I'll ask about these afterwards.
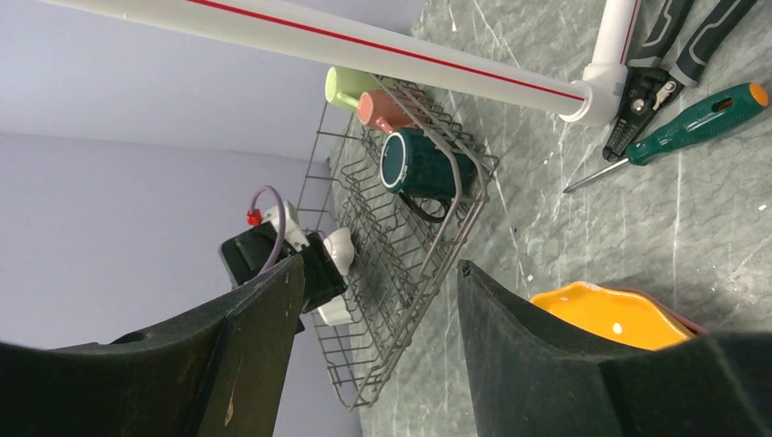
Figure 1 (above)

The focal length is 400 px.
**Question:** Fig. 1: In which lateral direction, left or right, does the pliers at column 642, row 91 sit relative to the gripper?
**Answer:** Right.

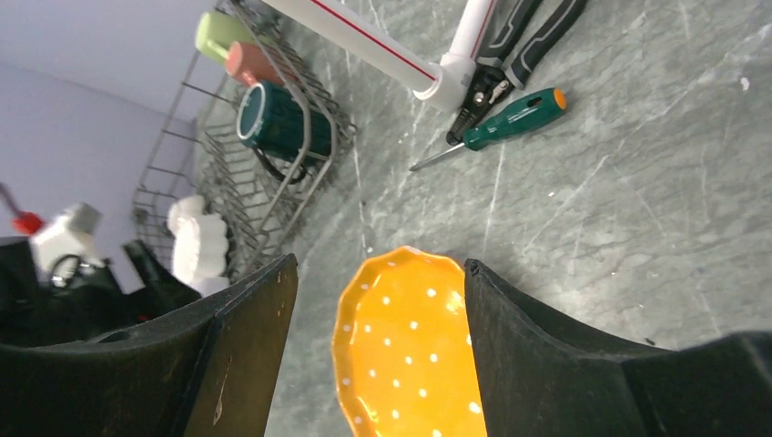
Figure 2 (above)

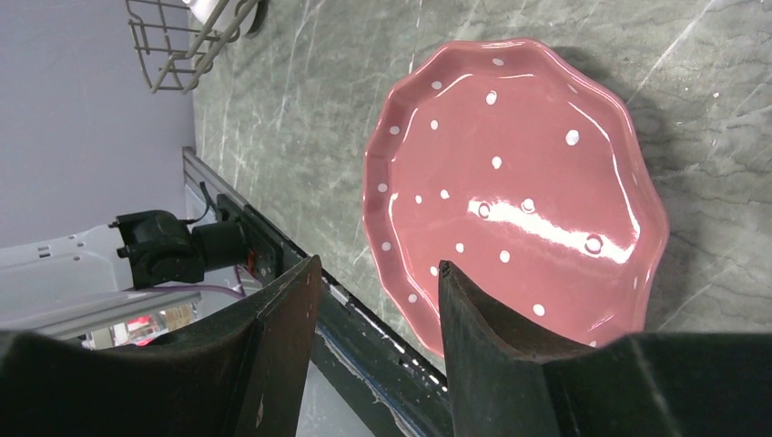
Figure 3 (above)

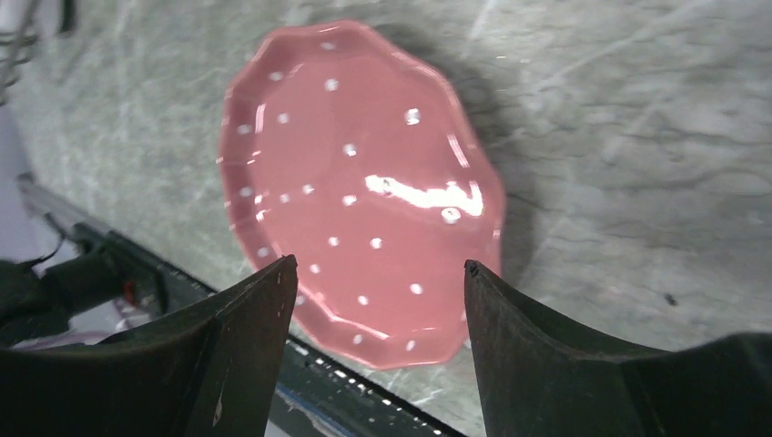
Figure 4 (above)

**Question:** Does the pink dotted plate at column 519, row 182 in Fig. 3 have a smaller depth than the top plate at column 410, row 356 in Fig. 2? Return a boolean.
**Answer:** True

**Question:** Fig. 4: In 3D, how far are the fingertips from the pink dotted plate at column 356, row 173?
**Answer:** 8.1 centimeters.

